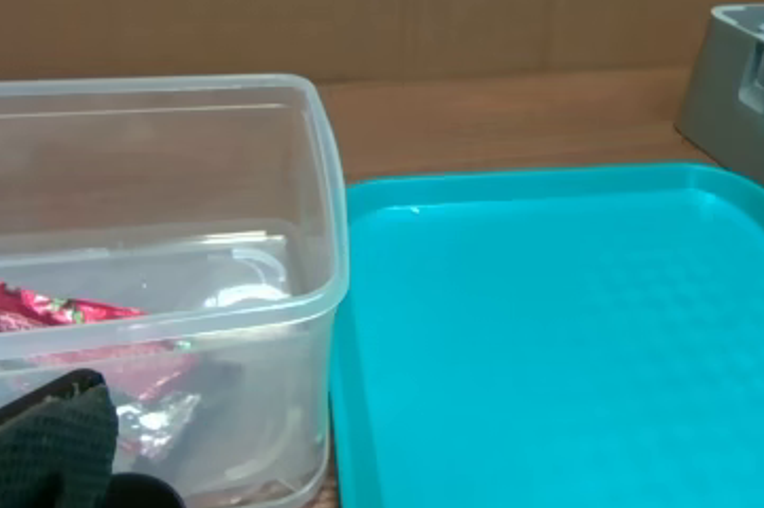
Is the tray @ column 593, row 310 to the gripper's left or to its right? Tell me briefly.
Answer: Going by the photo, right.
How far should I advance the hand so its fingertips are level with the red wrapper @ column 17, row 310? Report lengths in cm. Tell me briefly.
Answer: 15.1 cm from the fingertips.
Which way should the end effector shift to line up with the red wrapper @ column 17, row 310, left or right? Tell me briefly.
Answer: Left.
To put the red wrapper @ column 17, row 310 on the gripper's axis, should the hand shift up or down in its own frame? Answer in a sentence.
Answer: The gripper should go down.
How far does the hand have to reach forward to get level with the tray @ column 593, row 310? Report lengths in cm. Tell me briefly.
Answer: The tray @ column 593, row 310: 22.8 cm.
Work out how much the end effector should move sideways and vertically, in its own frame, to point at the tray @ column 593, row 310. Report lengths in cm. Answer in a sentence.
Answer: Move 7.9 cm to the right and 16.1 cm down.
